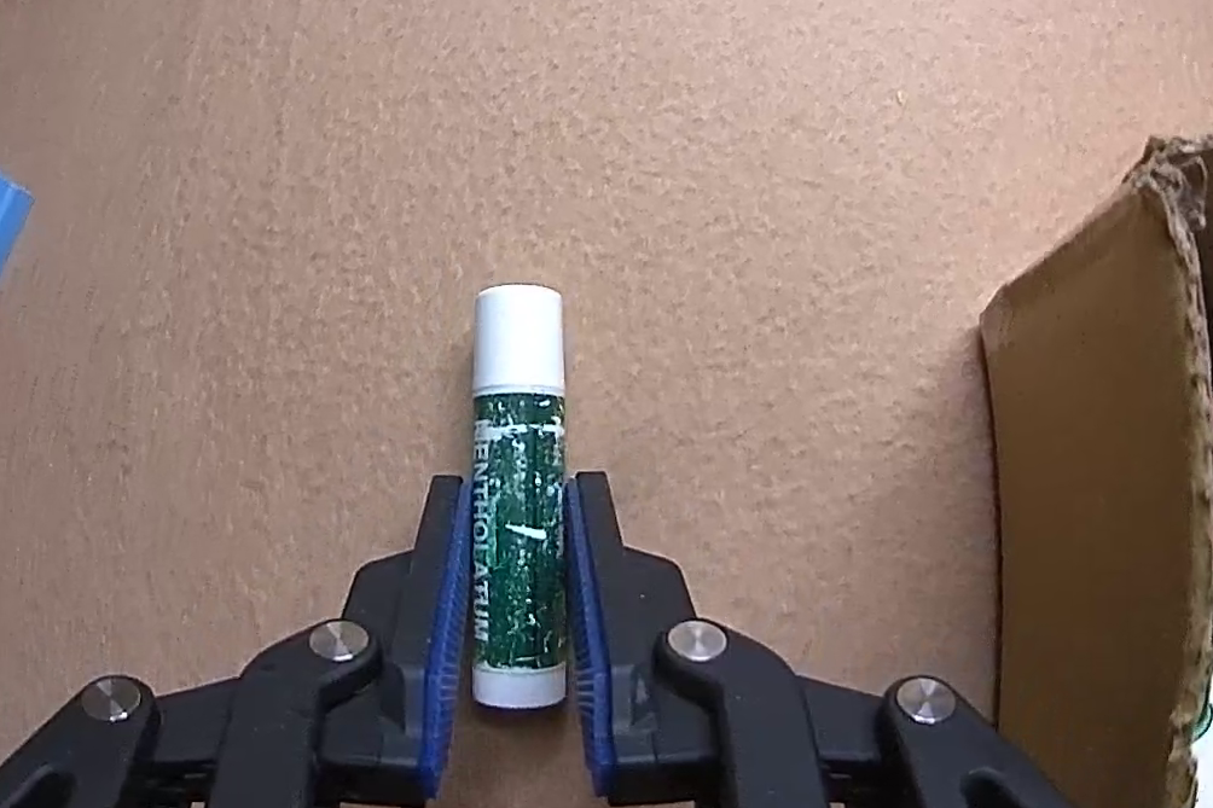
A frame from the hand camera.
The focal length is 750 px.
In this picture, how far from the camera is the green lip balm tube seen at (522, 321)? The distance from the camera to the green lip balm tube seen at (522, 321) is 4.9 inches.
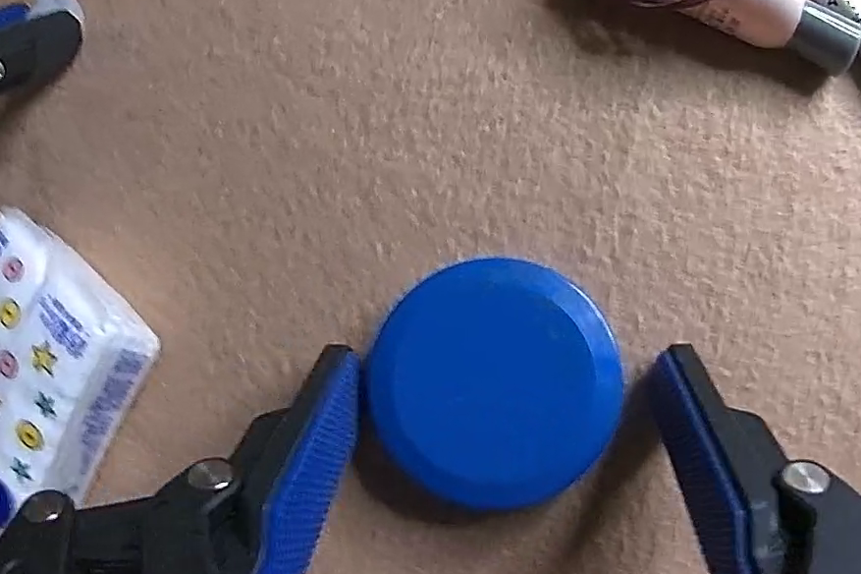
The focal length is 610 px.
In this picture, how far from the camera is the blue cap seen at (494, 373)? The distance from the camera to the blue cap seen at (494, 373) is 4.3 inches.
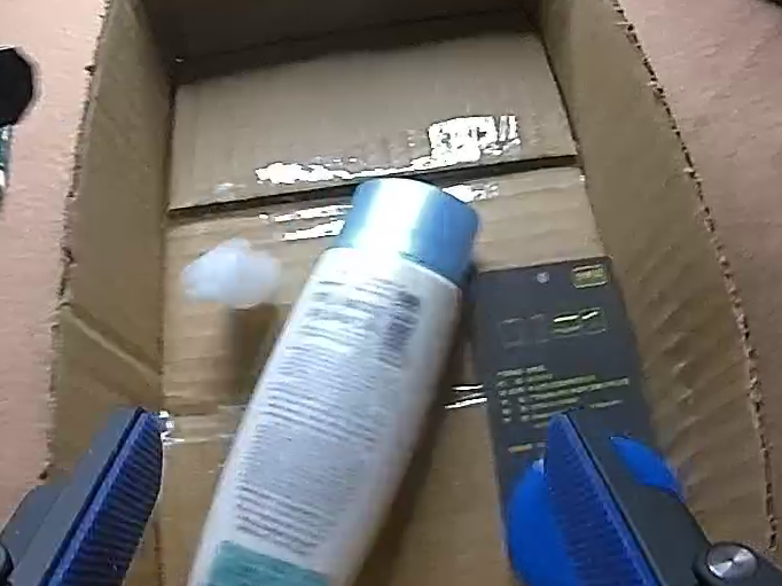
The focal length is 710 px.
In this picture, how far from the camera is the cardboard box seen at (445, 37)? The distance from the camera to the cardboard box seen at (445, 37) is 11.2 inches.
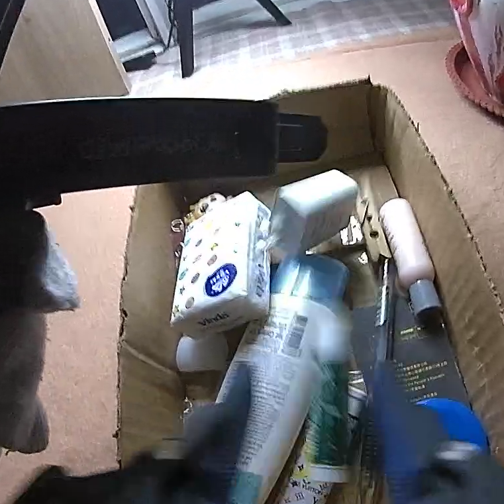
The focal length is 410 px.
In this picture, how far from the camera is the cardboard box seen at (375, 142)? The distance from the camera to the cardboard box seen at (375, 142) is 11.3 inches.
